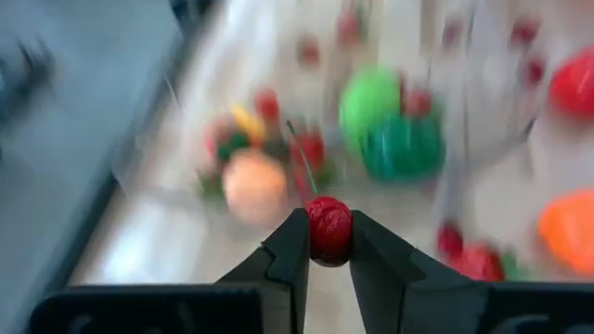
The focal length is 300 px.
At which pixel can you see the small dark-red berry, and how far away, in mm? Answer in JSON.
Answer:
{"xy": [328, 228], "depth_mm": 93}

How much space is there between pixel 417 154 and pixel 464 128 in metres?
0.094

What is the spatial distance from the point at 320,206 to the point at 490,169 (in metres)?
0.206

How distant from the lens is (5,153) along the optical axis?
1814mm

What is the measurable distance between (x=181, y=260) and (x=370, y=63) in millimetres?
282

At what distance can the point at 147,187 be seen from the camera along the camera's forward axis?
332 mm

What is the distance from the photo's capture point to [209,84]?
39.1cm

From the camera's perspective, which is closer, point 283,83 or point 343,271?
point 343,271

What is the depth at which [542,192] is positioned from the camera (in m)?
0.223

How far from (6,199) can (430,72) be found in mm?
2243

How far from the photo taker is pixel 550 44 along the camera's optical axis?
28.3 cm

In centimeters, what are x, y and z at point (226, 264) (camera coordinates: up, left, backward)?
(-8.3, 6.4, -26.3)

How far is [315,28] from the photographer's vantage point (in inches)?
15.39

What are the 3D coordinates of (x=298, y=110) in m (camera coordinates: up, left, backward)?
(0.065, 0.001, -0.328)

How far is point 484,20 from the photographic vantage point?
1.048 ft

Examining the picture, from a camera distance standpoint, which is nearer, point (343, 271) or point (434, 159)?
point (434, 159)

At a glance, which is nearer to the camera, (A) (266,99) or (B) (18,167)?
(A) (266,99)

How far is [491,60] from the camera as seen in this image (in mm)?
292
